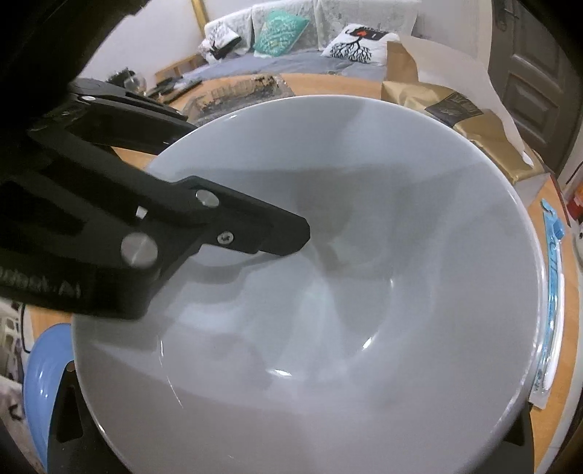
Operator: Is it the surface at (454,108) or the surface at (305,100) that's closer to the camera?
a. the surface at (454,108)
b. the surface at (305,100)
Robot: b
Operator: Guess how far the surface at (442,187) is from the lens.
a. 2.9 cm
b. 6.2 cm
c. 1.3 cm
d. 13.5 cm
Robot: b
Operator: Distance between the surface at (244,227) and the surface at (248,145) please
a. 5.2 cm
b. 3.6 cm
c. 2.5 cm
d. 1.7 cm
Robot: b
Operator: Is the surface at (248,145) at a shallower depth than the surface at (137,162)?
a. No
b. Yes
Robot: b
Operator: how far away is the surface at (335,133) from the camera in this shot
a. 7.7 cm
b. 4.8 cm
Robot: a
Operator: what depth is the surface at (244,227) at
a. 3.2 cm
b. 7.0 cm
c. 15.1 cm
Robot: b
